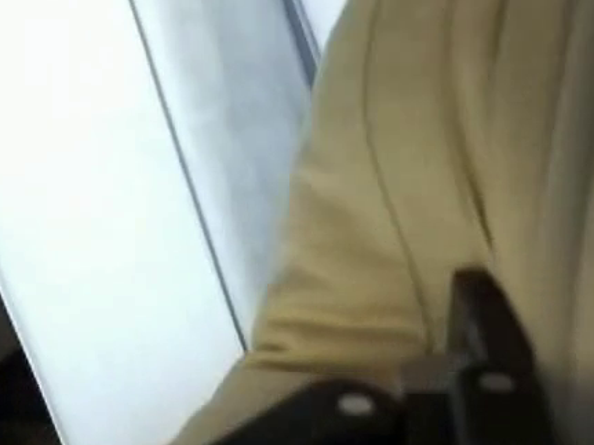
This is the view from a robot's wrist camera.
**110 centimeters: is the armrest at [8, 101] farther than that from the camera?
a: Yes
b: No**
b

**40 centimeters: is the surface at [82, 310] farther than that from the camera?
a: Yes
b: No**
a

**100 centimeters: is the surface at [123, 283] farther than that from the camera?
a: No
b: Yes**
a

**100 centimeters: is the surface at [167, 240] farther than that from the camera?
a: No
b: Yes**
a

